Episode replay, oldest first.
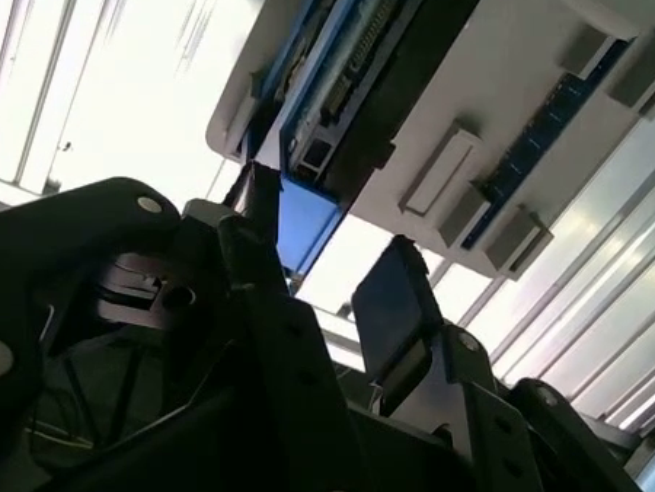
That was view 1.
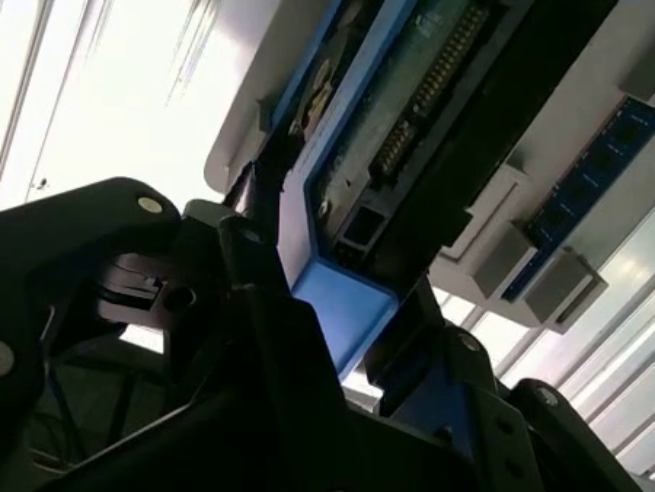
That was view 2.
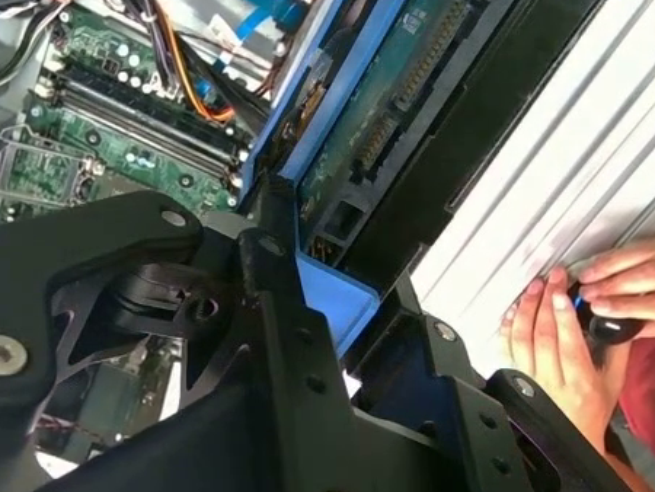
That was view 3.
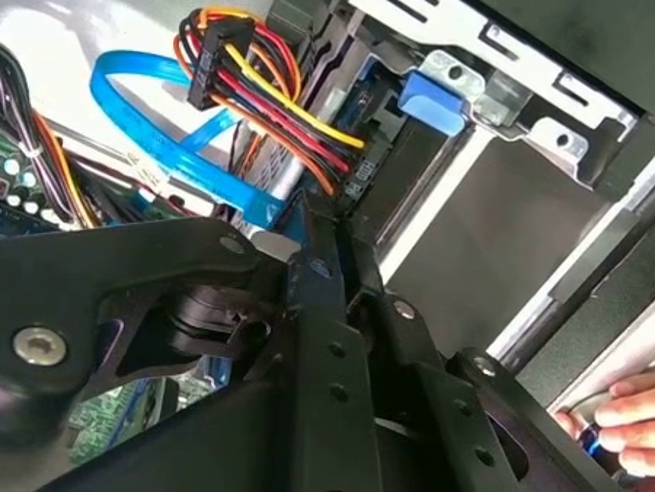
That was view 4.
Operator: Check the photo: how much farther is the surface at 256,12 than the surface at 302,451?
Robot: ~8.5 inches
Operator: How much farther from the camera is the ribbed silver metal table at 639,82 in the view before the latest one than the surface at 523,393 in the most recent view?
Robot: 13.0 inches
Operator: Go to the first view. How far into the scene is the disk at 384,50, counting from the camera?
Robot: ~6.1 inches
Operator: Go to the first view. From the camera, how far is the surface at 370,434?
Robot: ~3.5 inches
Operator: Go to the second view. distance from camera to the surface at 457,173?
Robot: ~4.5 inches
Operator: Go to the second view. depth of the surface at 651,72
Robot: ~10.0 inches
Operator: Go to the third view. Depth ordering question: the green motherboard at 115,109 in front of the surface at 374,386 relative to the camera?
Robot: No
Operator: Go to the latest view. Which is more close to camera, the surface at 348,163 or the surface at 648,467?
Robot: The surface at 348,163
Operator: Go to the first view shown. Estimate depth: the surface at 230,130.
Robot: ~11.1 inches
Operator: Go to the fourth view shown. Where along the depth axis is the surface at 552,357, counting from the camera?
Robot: ~6.9 inches
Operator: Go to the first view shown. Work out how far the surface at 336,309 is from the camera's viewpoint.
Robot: ~15.3 inches
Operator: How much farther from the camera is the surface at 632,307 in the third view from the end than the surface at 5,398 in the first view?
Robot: 11.0 inches
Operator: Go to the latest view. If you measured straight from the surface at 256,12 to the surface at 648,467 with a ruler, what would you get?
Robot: ~14.7 inches
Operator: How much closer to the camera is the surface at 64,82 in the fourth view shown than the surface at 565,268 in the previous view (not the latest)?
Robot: 9.2 inches
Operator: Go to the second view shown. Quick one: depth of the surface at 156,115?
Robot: ~10.2 inches
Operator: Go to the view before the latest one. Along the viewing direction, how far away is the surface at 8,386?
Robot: ~2.5 inches
